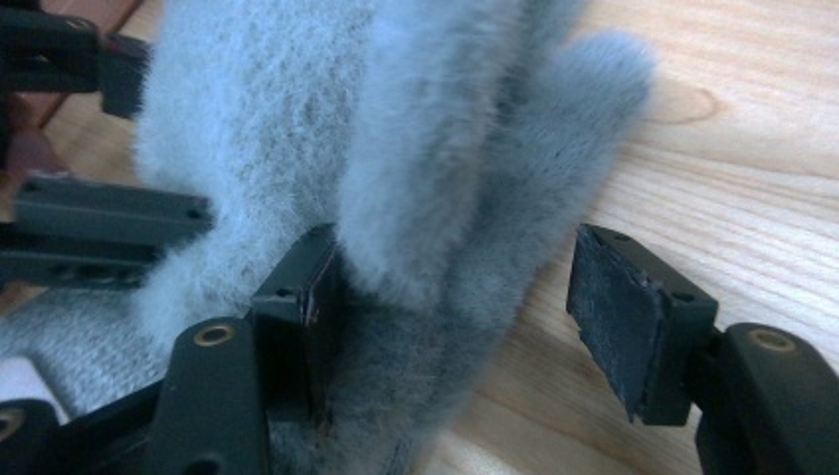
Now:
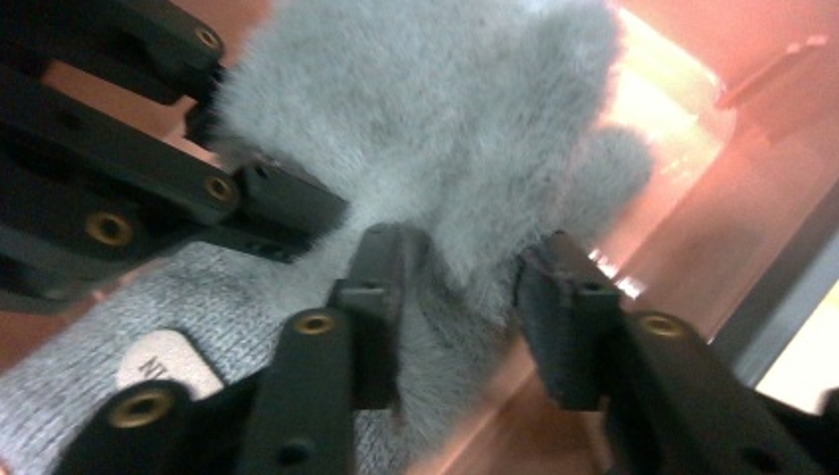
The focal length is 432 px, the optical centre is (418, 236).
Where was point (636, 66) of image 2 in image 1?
out of view
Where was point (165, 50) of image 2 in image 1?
moved
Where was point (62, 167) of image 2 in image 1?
moved
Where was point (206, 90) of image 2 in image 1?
moved
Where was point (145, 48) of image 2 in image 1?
moved
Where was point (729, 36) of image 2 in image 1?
out of view
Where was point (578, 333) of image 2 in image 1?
on the gripper
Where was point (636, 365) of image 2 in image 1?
on the gripper
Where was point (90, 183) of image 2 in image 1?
out of view
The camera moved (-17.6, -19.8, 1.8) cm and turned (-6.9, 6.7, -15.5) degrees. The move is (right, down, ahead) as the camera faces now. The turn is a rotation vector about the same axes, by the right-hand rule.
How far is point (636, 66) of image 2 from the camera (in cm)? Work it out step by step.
Same point in image 1: out of view, so can't triangulate
Estimated depth ≈ 17.5 cm
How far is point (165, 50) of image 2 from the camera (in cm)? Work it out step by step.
Same point in image 1: it moved, so can't triangulate
Estimated depth ≈ 9.7 cm
